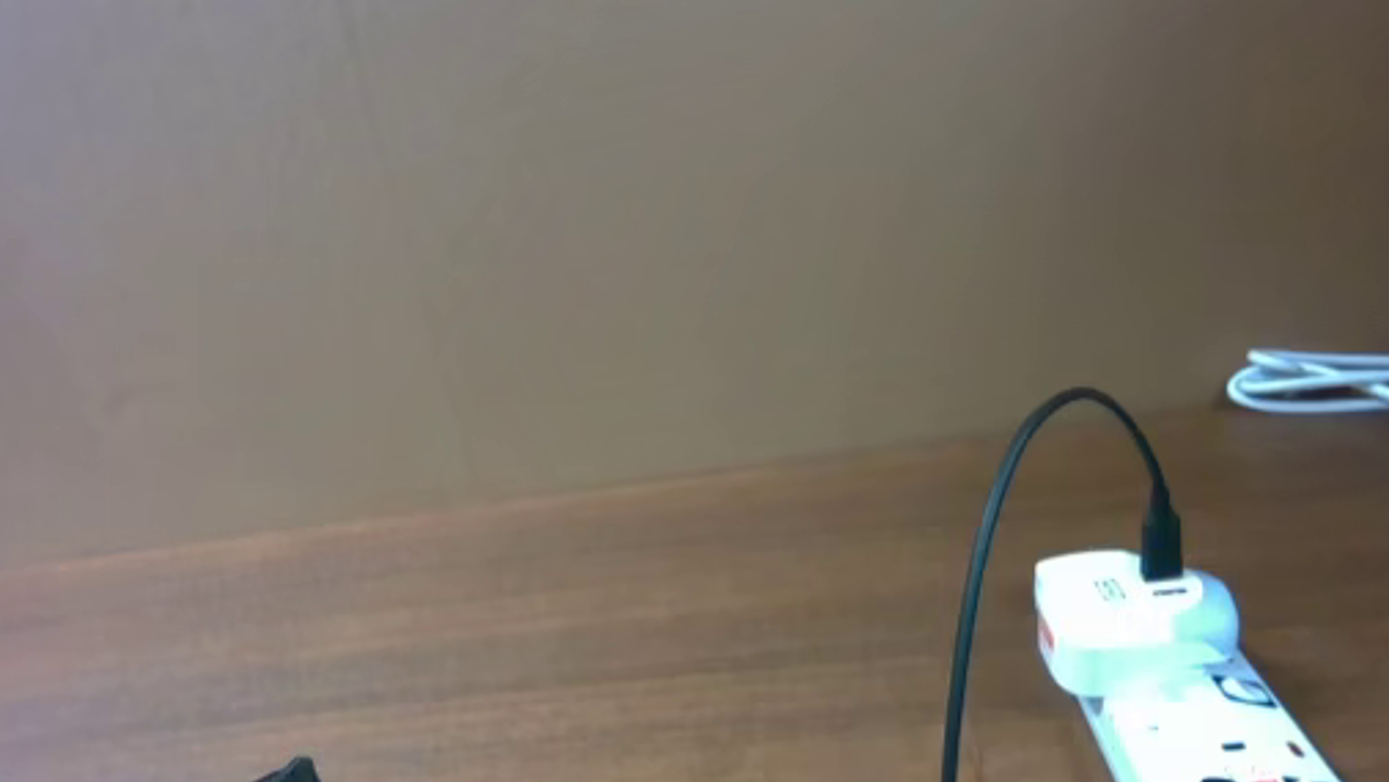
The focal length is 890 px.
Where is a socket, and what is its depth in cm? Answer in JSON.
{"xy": [1203, 720], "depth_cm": 31.4}
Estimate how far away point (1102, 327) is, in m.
0.593
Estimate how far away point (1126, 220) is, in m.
0.561
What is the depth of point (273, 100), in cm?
52.7
